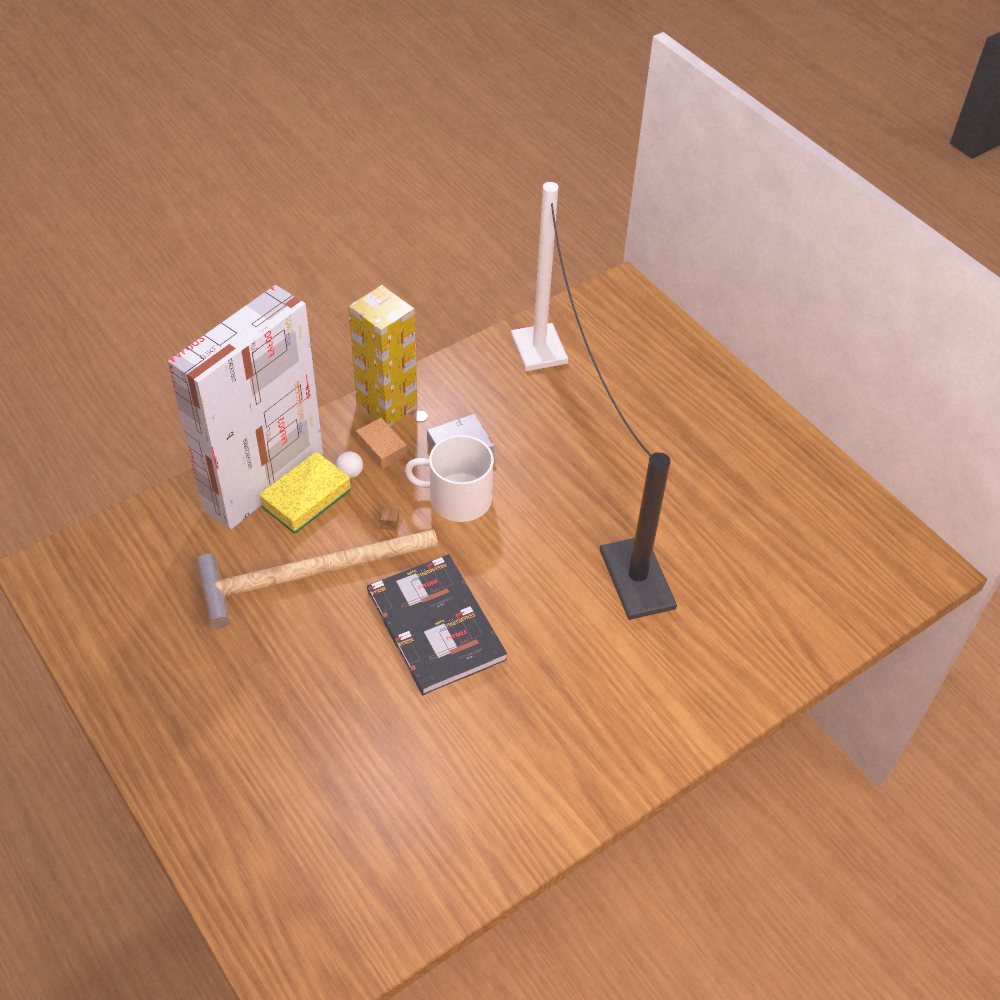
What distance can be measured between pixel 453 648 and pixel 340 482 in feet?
1.052

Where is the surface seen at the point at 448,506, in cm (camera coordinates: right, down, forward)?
(-7.4, 0.9, 188.9)

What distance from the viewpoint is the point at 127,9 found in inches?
153.04

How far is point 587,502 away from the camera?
6.367ft

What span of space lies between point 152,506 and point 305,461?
231mm

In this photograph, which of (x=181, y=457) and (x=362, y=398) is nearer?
(x=362, y=398)

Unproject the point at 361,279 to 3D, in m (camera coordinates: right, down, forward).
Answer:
(-0.336, -0.535, 3.179)

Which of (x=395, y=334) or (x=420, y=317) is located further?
(x=420, y=317)

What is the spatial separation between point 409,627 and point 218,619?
25.8 cm

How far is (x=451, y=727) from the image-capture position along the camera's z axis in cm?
170.0

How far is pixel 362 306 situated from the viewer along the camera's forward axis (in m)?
1.886

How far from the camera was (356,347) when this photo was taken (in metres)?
1.940

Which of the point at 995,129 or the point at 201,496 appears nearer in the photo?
the point at 201,496

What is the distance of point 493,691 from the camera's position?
173.5 centimetres

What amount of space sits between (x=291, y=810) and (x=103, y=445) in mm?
1435

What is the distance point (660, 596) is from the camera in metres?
1.820

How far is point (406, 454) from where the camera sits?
1.982 metres

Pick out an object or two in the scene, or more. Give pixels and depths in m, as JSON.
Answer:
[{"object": "box", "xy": [384, 355], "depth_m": 1.899}, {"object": "block", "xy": [389, 518], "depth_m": 1.881}]
